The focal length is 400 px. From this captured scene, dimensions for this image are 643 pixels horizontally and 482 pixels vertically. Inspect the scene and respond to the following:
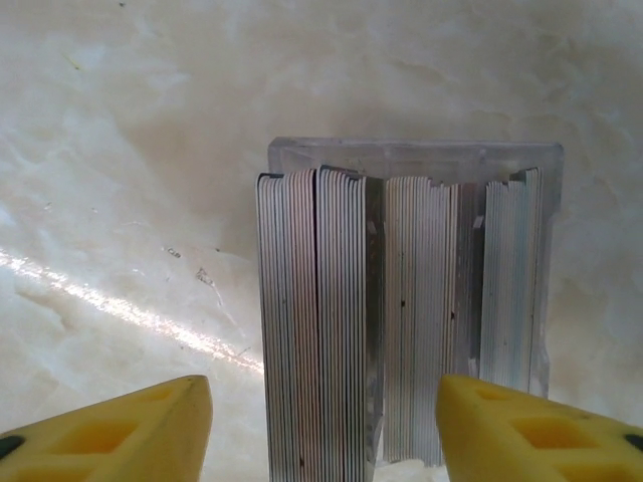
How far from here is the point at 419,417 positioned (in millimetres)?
115

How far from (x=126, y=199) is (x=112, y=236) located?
16 millimetres

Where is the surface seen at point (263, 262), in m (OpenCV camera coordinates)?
(-0.013, 0.004, 0.090)

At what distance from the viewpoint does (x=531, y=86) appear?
0.176 metres

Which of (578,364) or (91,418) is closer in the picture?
(91,418)

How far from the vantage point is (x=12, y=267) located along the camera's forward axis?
0.515 ft

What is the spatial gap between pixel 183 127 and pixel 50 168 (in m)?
0.054

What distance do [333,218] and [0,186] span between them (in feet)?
0.471

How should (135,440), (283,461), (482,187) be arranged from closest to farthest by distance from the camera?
(135,440), (283,461), (482,187)

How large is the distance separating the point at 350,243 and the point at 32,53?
0.147 meters

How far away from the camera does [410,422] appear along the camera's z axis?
11.5cm

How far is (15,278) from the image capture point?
0.158 m

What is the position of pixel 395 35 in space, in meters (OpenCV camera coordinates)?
(0.031, -0.088, 0.164)

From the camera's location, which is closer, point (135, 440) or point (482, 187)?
point (135, 440)

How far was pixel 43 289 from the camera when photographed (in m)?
0.160

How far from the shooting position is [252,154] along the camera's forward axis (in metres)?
0.163

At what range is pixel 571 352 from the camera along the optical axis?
198 millimetres

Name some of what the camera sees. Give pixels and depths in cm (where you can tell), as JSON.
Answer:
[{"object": "credit cards", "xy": [316, 321], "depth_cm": 9.4}, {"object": "clear plastic box", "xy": [412, 156]}]
